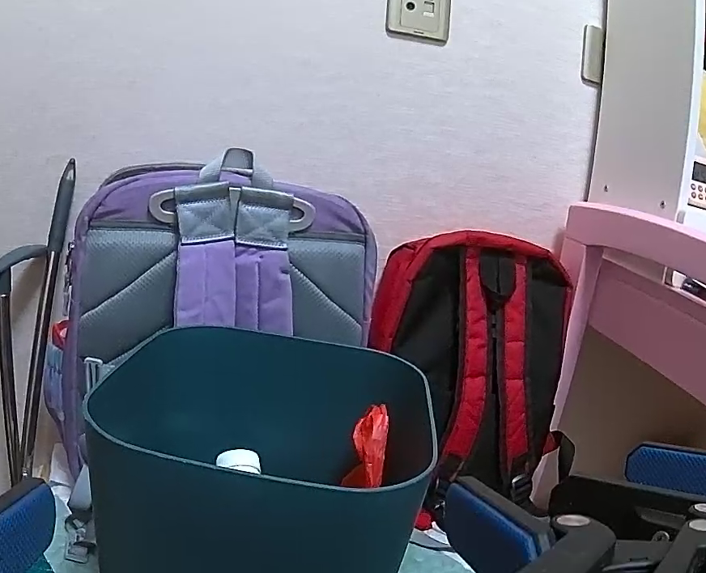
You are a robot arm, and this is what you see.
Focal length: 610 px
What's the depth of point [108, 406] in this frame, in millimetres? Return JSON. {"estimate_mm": 392}
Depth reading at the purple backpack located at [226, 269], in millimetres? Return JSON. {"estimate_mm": 556}
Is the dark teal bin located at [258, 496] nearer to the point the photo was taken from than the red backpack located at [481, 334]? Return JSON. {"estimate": true}
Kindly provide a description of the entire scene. An open dark teal bin stands in the foreground, holding a white object and a piece of crinkled red material. Behind it, a purple and grey backpack and a red and black backpack stand against a pale wall, with dark poles to the left and a piece of pink furniture to the right. Blue and black gripper parts are visible at the lower edges of the view.
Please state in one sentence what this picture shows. The picture shows a dark teal bin in front of a purple and grey backpack and a red and black backpack, which stand against a pale wall.
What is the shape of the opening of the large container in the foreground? A rectangle with rounded corners
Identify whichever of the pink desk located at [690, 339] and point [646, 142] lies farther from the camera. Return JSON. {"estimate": "point [646, 142]"}
